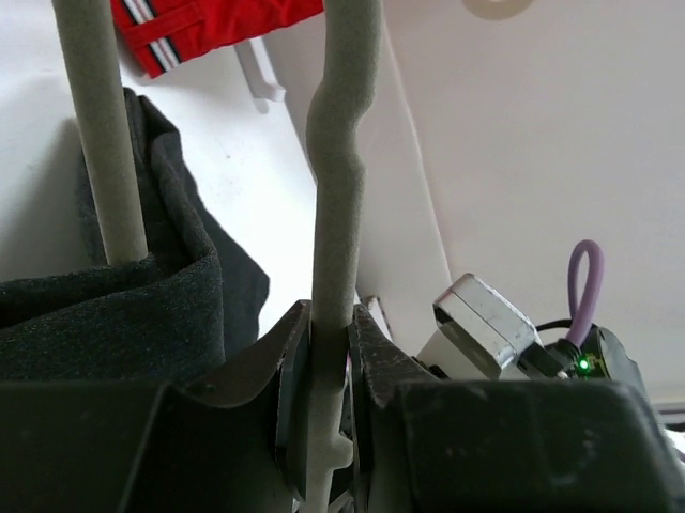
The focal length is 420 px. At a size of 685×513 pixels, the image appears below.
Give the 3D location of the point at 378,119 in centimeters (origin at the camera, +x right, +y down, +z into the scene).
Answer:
(4.7, -20.4, 59.5)

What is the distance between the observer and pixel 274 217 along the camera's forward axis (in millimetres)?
471

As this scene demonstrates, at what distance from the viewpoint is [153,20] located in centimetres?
29.4

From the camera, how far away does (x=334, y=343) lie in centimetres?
12.3

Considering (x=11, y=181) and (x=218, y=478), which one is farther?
(x=11, y=181)

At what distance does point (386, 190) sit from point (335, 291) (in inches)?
21.25

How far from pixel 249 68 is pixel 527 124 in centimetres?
36.3

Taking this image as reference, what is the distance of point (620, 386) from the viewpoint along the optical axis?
3.4cm

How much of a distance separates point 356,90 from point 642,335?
752 mm

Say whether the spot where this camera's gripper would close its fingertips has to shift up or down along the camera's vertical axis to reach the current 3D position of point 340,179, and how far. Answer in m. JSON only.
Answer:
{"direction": "up", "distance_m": 0.037}

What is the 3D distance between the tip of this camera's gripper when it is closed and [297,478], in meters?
0.06

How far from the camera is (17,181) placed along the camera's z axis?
0.727 ft

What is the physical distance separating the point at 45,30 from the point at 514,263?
2.016 feet

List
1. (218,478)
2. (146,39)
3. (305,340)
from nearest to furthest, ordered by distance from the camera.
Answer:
(218,478) < (305,340) < (146,39)

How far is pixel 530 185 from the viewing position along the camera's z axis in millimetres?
592

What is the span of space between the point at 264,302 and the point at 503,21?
44.4 centimetres

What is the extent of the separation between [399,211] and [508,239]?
171 mm

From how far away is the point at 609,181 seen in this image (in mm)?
566

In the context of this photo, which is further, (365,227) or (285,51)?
(365,227)

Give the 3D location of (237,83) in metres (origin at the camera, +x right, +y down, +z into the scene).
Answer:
(-0.117, -0.193, 0.449)

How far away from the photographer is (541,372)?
18.2cm

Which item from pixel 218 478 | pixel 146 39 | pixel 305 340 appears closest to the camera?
pixel 218 478

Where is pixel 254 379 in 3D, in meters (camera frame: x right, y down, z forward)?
(-0.017, 0.022, 0.078)

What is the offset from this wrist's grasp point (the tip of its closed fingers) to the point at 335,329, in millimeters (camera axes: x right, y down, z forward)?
(3, 3, -28)

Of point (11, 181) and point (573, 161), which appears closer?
point (11, 181)

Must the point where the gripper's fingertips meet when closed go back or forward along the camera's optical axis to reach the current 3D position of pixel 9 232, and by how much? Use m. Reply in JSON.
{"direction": "forward", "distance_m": 0.064}

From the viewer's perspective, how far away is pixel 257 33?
33.7cm
